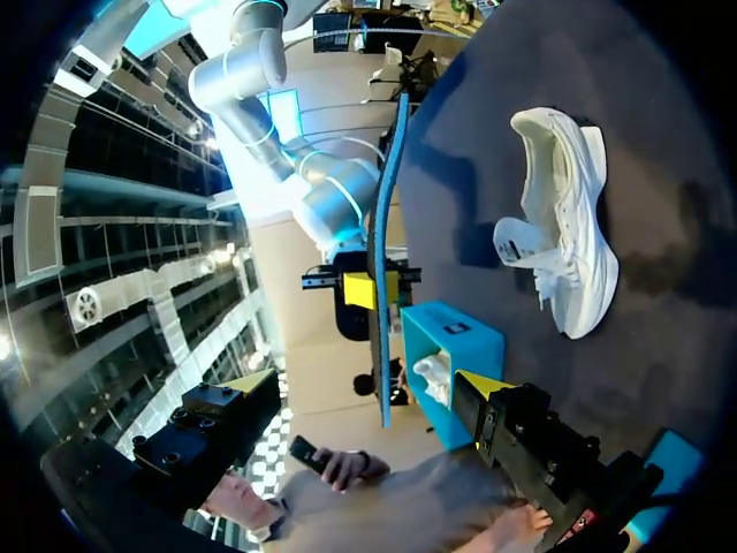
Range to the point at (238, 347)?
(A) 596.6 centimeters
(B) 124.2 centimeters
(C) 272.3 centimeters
A
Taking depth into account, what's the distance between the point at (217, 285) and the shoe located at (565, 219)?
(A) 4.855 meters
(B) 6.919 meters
B
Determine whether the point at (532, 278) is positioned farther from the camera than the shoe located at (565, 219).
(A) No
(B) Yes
B
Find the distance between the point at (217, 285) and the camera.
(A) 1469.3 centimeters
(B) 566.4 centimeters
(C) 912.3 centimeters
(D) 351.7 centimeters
B
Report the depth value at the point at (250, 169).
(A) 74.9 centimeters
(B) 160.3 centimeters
B
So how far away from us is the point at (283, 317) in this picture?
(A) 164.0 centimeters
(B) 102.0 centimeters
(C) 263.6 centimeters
C
